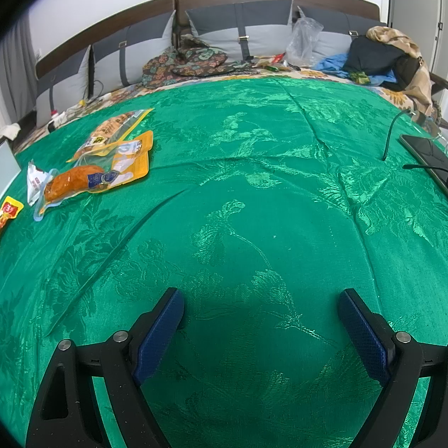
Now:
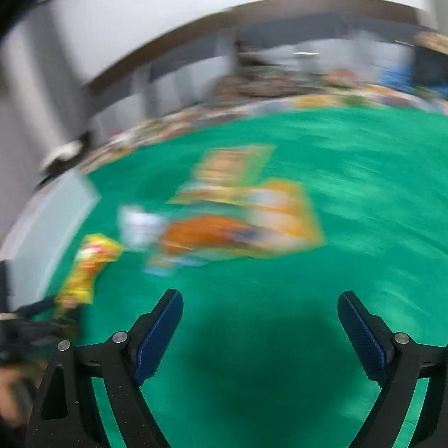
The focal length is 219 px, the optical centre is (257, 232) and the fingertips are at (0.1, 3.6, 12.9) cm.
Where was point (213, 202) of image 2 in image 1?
[91, 156]
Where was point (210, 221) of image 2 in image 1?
[81, 170]
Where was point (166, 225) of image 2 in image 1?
[52, 179]
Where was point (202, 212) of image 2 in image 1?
[80, 164]
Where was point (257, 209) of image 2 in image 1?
[119, 158]
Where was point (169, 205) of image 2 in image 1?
[66, 164]
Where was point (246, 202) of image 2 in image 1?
[113, 153]
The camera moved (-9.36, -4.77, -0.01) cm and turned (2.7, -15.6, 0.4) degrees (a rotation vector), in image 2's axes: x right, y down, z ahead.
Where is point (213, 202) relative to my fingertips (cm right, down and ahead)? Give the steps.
In image 1: (91, 156)
Lens distortion: too large to triangulate
Estimated depth ≈ 25.7 cm
Right of the camera ≈ -5.3 cm
Down from the camera ≈ -3.6 cm
From the fingertips = (right, down, depth) − fingertips = (-5.3, -3.6, 25.7) − (0.1, 3.6, 12.9) = (-5.4, -7.2, 12.8) cm
Would the fingertips close on that exact spot? no
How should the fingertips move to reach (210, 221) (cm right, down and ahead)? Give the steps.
In image 1: (81, 170)
Lens distortion: too large to triangulate
Estimated depth ≈ 23.1 cm
Right of the camera ≈ -5.1 cm
Down from the camera ≈ -1.1 cm
From the fingertips = (right, down, depth) − fingertips = (-5.1, -1.1, 23.1) − (0.1, 3.6, 12.9) = (-5.2, -4.7, 10.2) cm
Would the fingertips close on that exact spot? no
